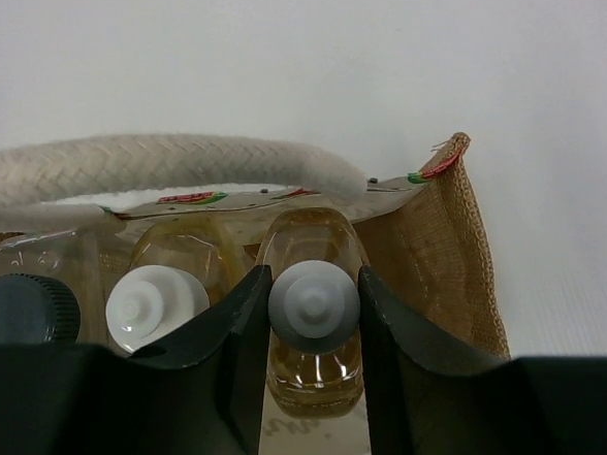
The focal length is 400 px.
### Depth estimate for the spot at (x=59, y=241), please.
163 mm

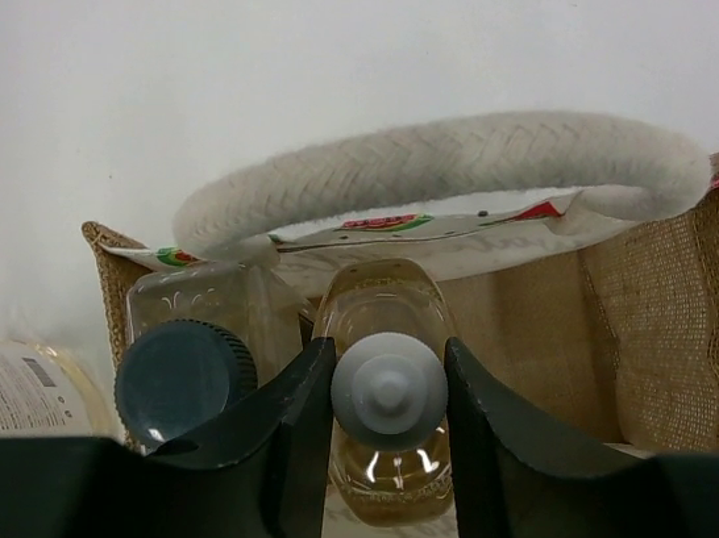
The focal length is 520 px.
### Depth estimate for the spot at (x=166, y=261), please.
170 mm

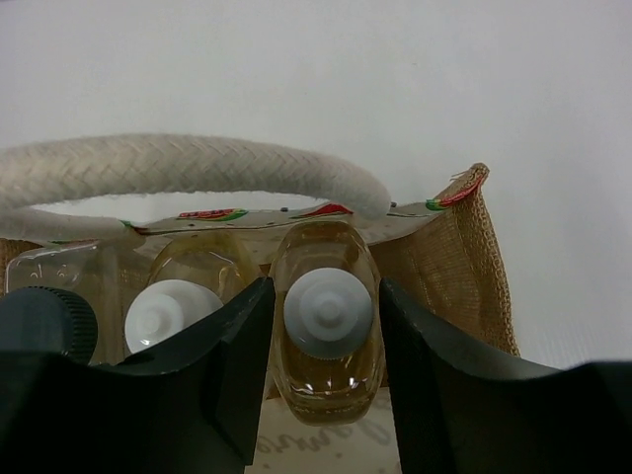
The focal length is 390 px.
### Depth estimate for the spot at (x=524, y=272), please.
309 mm

